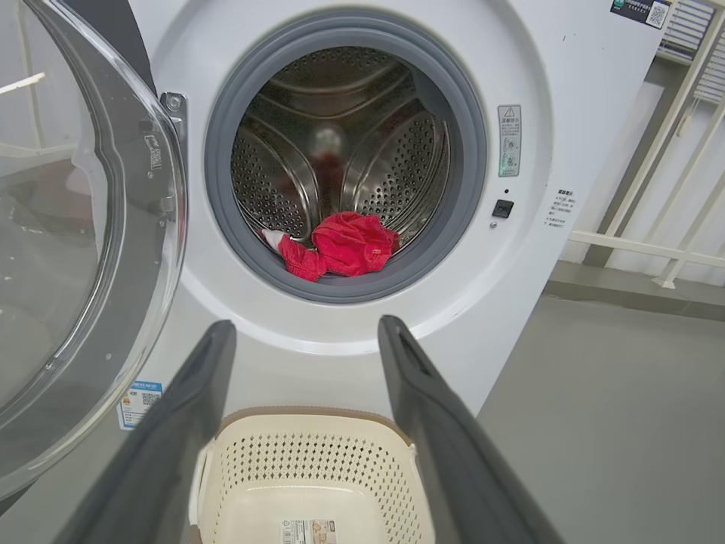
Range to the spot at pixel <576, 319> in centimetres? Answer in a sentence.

Seen from the camera, the spot at pixel <576, 319> lies at a depth of 129.7 cm.

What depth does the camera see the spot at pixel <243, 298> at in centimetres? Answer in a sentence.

The distance between the camera and the spot at pixel <243, 298> comes out to 46.9 cm.

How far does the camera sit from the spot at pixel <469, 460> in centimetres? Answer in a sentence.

In this image, the depth of the spot at pixel <469, 460> is roughly 6.5 cm.

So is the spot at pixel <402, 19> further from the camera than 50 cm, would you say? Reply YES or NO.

NO

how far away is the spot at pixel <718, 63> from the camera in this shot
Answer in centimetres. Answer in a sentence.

From the lens, the spot at pixel <718, 63> is about 114.3 cm away.

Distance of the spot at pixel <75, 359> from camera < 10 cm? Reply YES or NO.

NO

